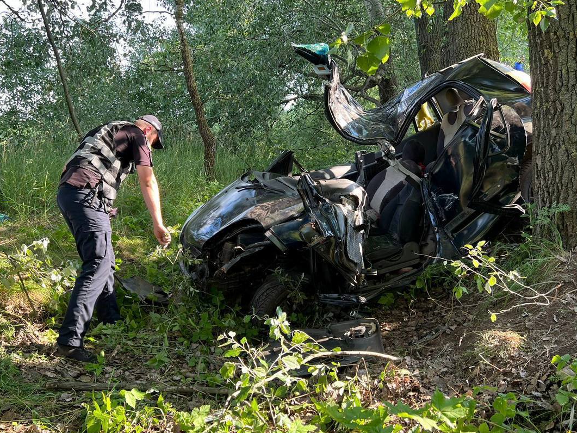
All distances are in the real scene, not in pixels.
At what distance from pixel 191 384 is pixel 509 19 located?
32.7ft

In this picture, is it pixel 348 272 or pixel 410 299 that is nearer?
pixel 348 272

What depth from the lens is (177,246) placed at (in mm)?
5103

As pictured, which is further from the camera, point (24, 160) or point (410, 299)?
point (24, 160)

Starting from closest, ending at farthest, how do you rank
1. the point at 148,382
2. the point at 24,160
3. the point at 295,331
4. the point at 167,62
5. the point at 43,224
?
the point at 295,331 < the point at 148,382 < the point at 43,224 < the point at 24,160 < the point at 167,62

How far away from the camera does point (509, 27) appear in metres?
8.17

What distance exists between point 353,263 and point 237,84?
6.49 meters

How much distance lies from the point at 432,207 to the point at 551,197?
94cm

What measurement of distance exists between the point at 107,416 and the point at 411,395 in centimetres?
172

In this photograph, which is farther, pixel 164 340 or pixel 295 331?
pixel 164 340

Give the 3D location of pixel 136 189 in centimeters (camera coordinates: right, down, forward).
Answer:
(-211, -38, 708)

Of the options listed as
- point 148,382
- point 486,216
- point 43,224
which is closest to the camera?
point 148,382

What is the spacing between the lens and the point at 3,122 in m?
13.1

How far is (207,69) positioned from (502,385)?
28.4 feet

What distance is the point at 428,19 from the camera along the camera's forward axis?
8.91 meters

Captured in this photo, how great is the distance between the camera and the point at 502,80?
4530mm

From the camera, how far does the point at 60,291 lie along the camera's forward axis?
4.11 m

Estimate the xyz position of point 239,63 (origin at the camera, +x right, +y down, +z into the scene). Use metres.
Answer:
(-0.88, -2.75, 9.22)

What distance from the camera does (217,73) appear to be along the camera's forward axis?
9.86m

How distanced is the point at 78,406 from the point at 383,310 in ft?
8.33

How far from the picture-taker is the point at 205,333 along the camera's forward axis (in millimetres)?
4112

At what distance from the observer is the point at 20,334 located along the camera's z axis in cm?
393

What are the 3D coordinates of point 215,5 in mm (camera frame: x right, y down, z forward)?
(-1342, -3845, 9389)
